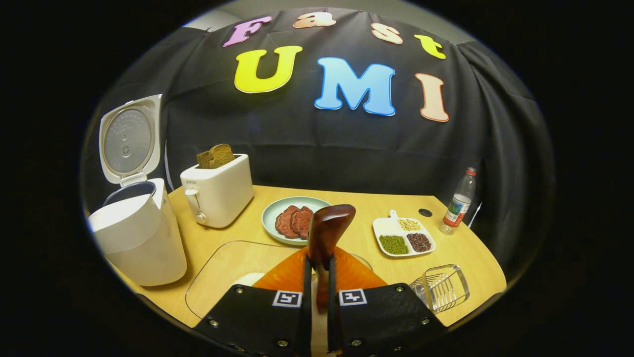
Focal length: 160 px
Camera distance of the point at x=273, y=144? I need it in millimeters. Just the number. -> 653
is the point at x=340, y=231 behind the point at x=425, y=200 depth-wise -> No.
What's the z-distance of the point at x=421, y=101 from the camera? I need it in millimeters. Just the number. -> 525
